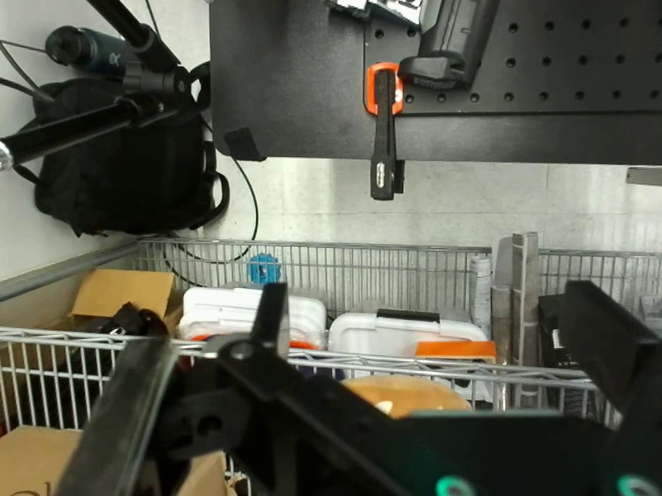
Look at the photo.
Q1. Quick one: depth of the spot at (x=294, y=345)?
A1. 96.2 centimetres.

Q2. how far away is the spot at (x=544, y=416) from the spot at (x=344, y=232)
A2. 116.2 centimetres.

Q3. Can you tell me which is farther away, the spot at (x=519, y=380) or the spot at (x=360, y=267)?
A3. The spot at (x=360, y=267).

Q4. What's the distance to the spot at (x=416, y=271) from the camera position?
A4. 111.7 centimetres.

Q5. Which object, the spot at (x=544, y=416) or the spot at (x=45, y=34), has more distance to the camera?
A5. The spot at (x=45, y=34).

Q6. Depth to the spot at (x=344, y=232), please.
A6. 125.6 centimetres.

